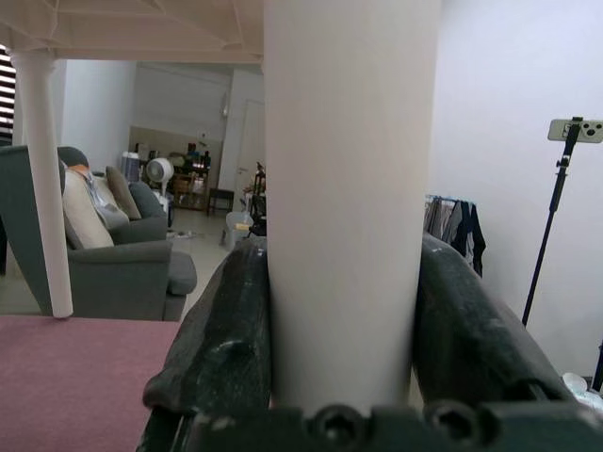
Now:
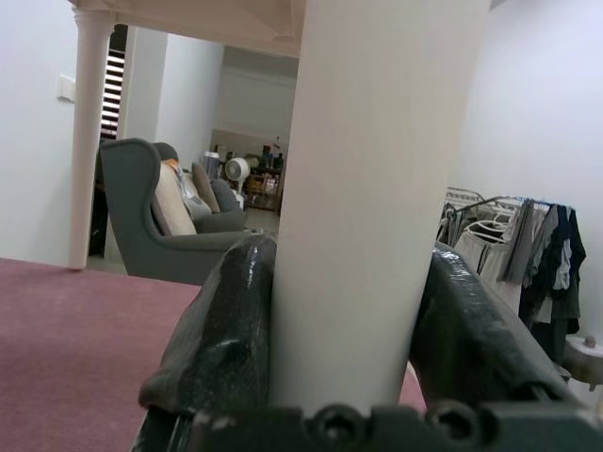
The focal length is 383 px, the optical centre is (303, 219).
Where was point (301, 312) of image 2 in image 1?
moved
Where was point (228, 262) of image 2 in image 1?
on the gripper
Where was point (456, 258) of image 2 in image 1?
on the gripper
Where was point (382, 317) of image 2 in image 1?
moved
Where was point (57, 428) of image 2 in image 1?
out of view
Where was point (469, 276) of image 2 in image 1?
on the gripper
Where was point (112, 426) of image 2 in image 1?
out of view
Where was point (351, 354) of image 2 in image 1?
moved
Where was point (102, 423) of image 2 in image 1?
out of view
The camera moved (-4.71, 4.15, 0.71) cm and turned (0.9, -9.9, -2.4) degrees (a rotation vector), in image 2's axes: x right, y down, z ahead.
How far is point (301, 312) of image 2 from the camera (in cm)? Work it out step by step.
Match in image 1: it moved, so can't triangulate
Estimated depth ≈ 7.1 cm
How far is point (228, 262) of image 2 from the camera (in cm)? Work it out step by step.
Match in image 1: it moves with the camera, so can't triangulate
Estimated depth ≈ 7.6 cm
